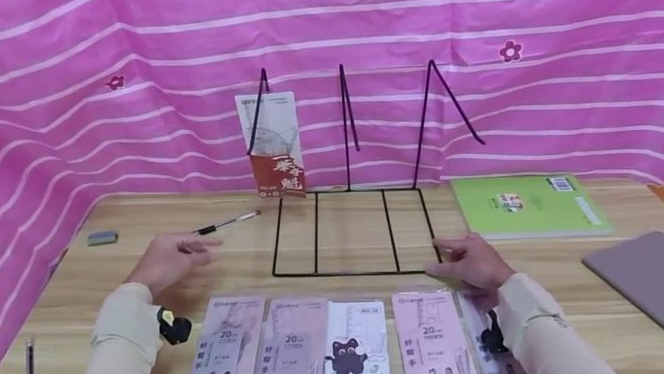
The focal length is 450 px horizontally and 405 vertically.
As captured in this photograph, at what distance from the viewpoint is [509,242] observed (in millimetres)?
703

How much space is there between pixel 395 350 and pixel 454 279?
14.9 centimetres

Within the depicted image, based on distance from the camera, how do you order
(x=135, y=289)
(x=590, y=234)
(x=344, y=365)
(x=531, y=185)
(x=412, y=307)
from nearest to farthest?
1. (x=135, y=289)
2. (x=344, y=365)
3. (x=412, y=307)
4. (x=590, y=234)
5. (x=531, y=185)

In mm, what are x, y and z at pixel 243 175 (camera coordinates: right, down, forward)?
(-157, -23, 776)

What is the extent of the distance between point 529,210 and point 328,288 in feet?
1.214

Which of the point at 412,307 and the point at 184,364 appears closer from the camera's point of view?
the point at 184,364

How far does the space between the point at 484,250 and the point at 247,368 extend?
347mm

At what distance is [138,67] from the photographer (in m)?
0.670

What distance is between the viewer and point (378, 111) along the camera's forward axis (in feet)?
2.355

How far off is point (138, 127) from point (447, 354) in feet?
1.885

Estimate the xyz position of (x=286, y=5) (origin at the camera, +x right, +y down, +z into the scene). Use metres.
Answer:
(-0.062, -0.272, 0.595)

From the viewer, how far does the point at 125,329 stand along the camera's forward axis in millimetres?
447

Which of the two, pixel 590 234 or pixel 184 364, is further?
pixel 590 234

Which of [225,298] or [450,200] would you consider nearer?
[225,298]

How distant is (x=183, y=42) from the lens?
1.939 ft

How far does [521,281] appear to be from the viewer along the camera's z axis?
0.508 meters

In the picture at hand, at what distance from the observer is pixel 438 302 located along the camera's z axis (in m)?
0.622

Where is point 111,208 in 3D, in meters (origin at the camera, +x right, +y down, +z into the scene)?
(-0.403, 0.043, 0.793)

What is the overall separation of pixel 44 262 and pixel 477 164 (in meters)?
0.733

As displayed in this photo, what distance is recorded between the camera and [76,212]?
756 mm

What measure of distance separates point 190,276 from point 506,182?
570 millimetres

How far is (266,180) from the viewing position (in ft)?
2.335

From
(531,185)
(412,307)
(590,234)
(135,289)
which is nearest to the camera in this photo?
(135,289)
